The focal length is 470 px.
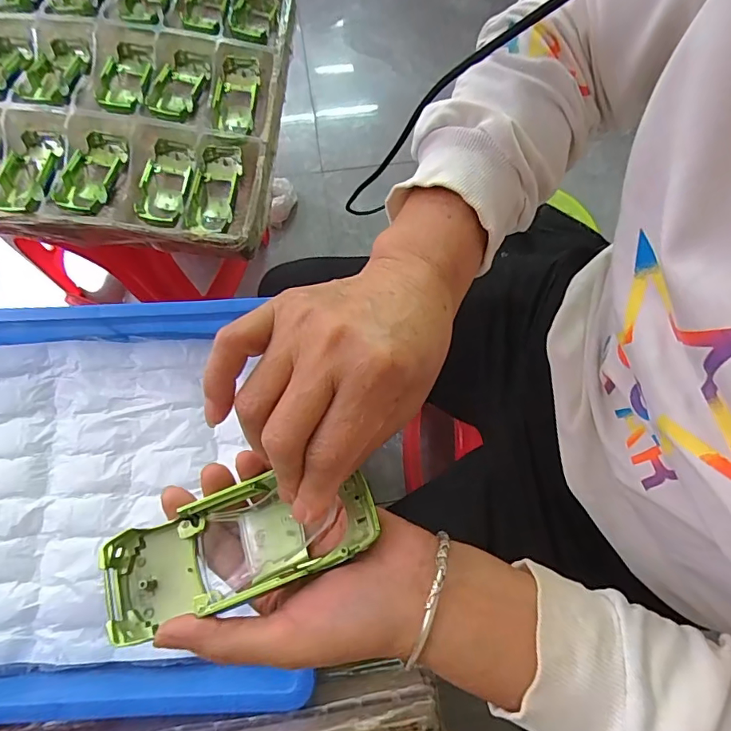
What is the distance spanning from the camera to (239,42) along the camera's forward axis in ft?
2.16

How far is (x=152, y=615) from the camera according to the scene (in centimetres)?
23.0

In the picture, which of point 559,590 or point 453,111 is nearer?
point 559,590

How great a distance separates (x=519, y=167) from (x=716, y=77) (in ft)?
0.30

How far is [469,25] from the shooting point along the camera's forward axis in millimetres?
1298

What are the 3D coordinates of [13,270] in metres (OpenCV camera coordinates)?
(-0.921, -0.250, 1.228)

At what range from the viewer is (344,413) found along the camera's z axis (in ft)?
0.62

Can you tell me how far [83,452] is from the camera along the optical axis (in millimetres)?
485

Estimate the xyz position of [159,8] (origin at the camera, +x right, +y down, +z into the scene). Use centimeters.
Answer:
(-30.5, -52.8, 69.2)

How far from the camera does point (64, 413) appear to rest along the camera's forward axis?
498 mm

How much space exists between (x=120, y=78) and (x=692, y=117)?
0.73 meters

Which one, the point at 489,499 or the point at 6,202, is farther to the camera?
the point at 6,202

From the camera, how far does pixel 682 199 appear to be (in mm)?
203

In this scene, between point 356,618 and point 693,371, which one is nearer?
point 356,618

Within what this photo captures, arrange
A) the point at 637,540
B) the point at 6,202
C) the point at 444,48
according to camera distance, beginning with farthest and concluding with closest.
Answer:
the point at 444,48 > the point at 6,202 > the point at 637,540

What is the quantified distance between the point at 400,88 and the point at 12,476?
121.2cm

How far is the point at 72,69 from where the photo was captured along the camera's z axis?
0.65 meters

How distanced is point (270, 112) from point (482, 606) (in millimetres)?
656

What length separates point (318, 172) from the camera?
1158mm

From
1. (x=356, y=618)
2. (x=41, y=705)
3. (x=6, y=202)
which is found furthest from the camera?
(x=6, y=202)

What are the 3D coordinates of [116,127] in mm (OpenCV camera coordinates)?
(-328, -314, 619)

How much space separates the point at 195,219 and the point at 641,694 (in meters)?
0.62

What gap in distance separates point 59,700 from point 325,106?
1457 mm
